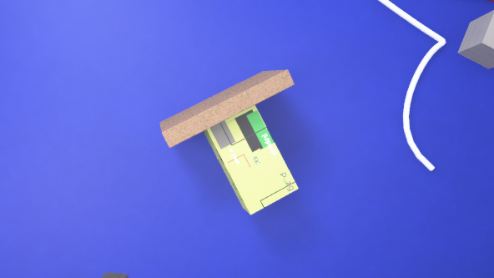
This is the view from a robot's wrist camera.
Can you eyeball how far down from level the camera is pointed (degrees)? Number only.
82
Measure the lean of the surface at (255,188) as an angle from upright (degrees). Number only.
90
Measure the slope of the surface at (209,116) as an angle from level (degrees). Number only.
13
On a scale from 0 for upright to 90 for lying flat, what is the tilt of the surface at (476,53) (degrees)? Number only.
0
